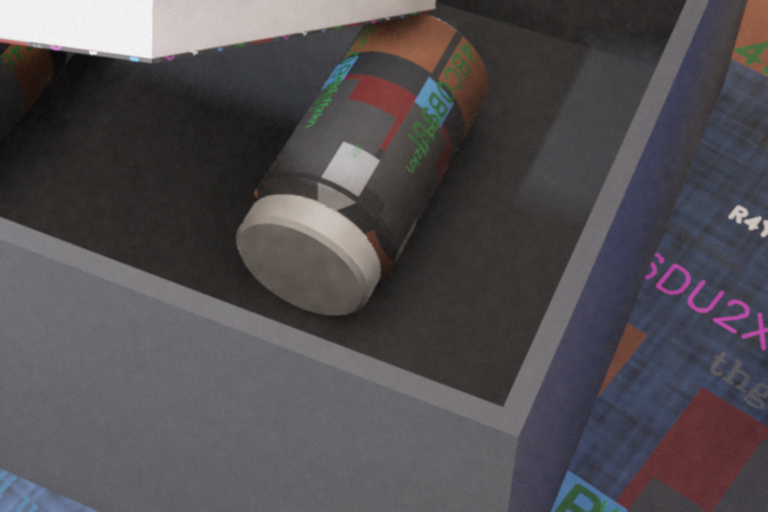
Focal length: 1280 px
Give the 3D distance separating the point at (570, 456) and the point at (142, 505). [centimeters]

The vector from the point at (570, 456) to the point at (142, 505) has a length of 15.2 cm.

Could you work out the distance between the point at (234, 500) and the jar located at (363, 164) (centimeters)?

In the real scene, the point at (234, 500) and the jar located at (363, 164) are separated by 14.3 cm, point to point.

I'd like the distance from the camera to the point at (142, 505). [centimeters]

The distance from the camera to the point at (142, 505) comes out to 43.8 cm.

What's the z-distance of the point at (570, 456) from the camera (centimeters)?

The z-distance from the camera to the point at (570, 456) is 45.9 cm.

Which is closer to the camera if you compare the jar located at (363, 164) and the point at (76, 290)?

In the comparison between the jar located at (363, 164) and the point at (76, 290), the closer to the camera is the point at (76, 290).

